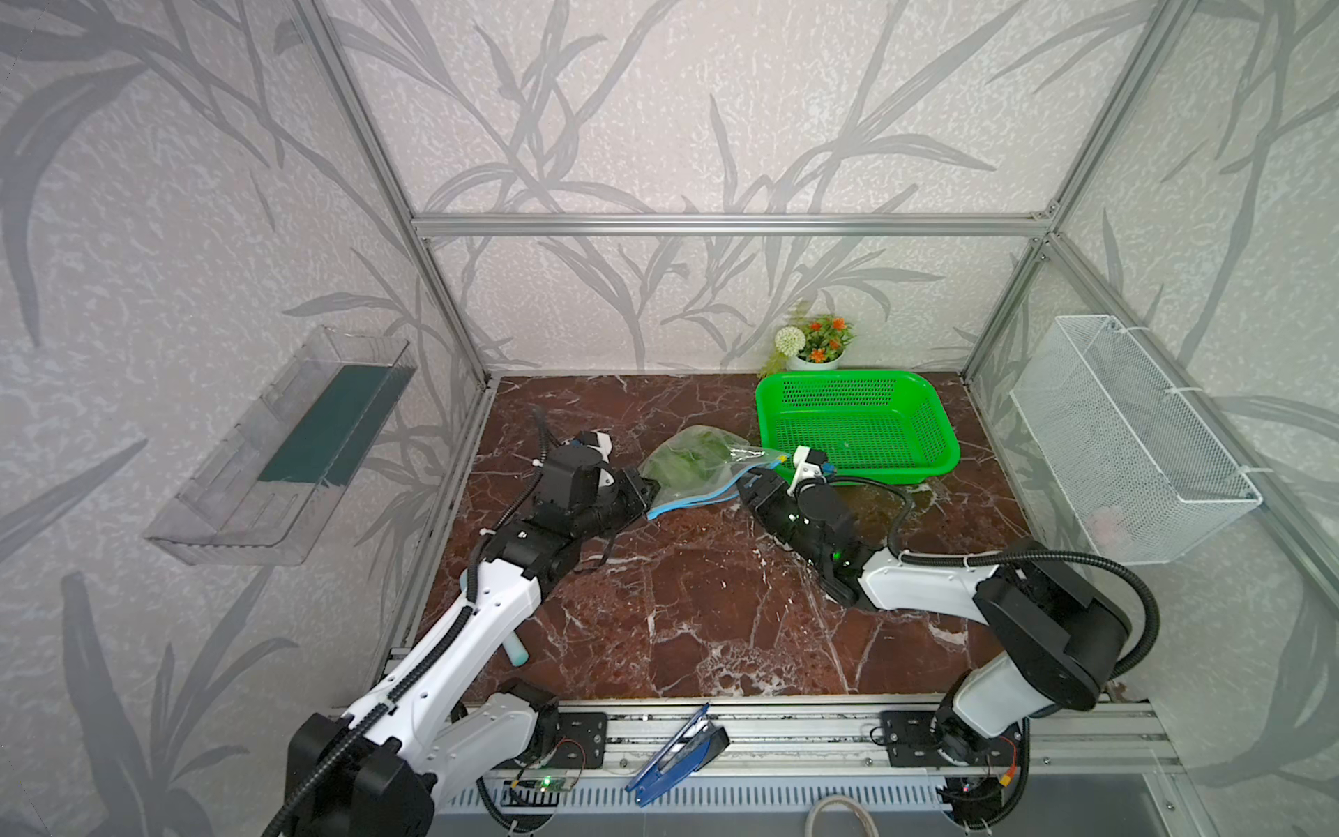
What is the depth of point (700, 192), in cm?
93.7
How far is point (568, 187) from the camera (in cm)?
92.3
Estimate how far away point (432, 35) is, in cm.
75.2
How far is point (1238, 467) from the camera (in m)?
0.617
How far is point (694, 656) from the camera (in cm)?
82.8
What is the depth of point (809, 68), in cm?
78.9
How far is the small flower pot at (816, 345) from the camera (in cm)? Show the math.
Physical size: about 11.8 cm
Edge pixels: (809, 319), (824, 371)
Size in the image = sqrt((824 - 809)^2 + (371 - 319)^2) = 54 px
Focal length: about 510 px
Depth = focal length * physical size / size in the image = 510 * 11.8 / 54 = 111.4 cm
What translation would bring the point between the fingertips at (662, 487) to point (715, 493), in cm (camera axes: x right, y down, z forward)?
8.1, 1.1, 1.0
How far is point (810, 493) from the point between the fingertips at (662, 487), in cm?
23.2
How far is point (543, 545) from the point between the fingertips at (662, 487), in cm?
25.9
